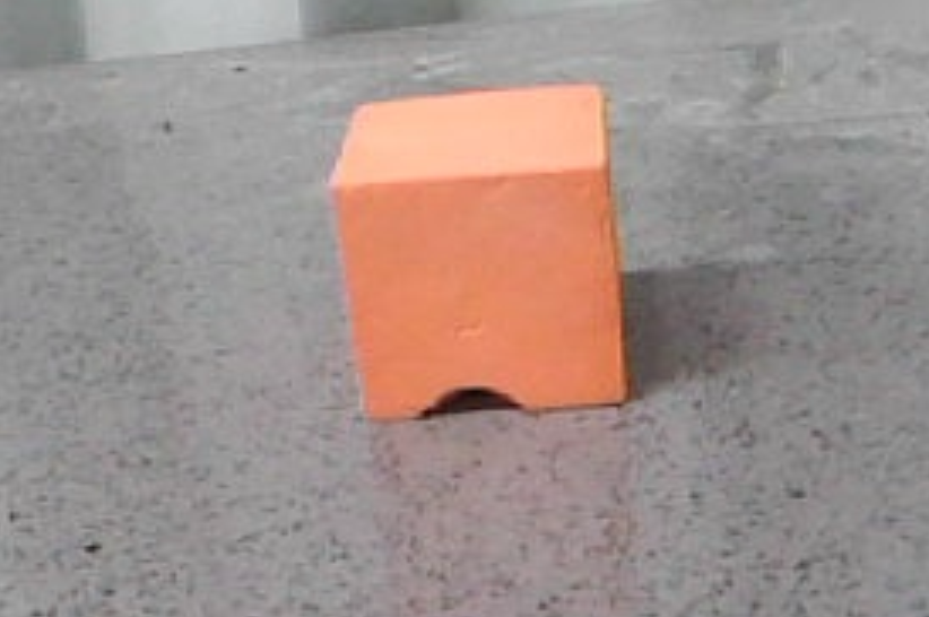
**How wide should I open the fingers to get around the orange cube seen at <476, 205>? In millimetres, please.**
around 59 mm

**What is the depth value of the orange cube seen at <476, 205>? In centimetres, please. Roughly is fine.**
around 36 cm

